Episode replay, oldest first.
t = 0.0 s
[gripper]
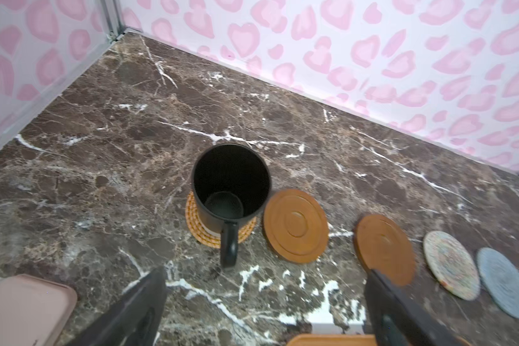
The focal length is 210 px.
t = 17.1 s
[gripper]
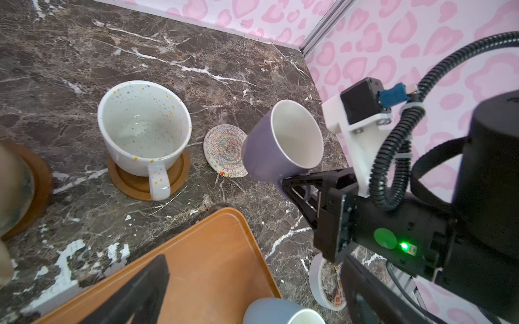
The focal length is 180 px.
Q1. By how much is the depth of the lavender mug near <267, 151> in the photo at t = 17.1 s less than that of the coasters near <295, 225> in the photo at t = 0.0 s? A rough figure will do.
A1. 4 in

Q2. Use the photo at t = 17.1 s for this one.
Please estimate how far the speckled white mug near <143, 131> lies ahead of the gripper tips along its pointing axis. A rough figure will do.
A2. Roughly 8 in

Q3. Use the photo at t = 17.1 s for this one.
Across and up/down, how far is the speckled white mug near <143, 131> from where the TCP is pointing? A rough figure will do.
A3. Left 6 in, then up 0 in

